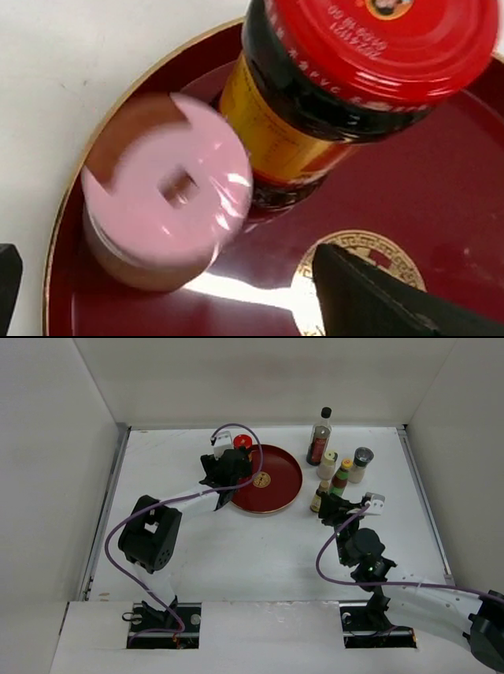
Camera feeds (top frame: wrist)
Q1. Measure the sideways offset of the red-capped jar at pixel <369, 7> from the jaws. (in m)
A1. Probably 0.054 meters right.

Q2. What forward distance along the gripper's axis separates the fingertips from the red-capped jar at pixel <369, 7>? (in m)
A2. About 0.042 meters along the axis.

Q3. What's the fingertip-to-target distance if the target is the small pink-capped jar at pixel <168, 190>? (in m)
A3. The small pink-capped jar at pixel <168, 190> is 0.020 meters away.

